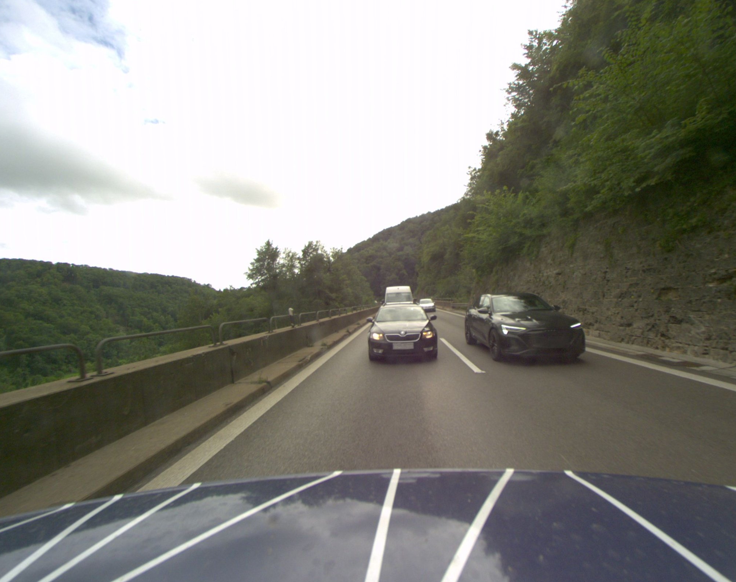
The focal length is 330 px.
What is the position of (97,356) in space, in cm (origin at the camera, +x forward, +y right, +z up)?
(398, -297, -73)

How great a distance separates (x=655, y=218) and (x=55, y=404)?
39.4 feet

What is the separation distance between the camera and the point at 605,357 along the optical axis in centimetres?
795

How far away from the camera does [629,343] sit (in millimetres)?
8406

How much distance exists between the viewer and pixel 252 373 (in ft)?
23.4

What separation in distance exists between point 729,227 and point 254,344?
10335 mm

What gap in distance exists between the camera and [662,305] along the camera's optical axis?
7.59 metres

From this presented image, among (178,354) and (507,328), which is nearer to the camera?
(507,328)

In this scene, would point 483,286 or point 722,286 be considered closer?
point 722,286

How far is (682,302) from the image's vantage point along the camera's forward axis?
6.99 m

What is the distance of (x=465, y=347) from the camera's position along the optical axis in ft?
34.7

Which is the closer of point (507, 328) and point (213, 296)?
point (507, 328)

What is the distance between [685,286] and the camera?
23.0ft

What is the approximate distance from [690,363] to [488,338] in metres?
4.24

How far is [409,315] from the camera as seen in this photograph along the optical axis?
11.4 m

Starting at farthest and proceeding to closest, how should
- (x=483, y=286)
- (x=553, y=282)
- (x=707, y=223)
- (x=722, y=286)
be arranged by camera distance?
(x=483, y=286) → (x=553, y=282) → (x=707, y=223) → (x=722, y=286)

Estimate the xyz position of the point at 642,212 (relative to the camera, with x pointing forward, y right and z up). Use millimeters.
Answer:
(8931, 7880, 2245)

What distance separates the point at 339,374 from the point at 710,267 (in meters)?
8.41

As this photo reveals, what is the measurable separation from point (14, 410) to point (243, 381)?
352 centimetres

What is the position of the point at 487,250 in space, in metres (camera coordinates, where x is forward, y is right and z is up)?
(25.56, 9.50, 3.15)

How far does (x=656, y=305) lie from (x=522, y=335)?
3360 mm

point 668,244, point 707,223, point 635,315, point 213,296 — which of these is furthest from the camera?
point 213,296

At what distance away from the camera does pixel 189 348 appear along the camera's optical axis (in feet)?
265
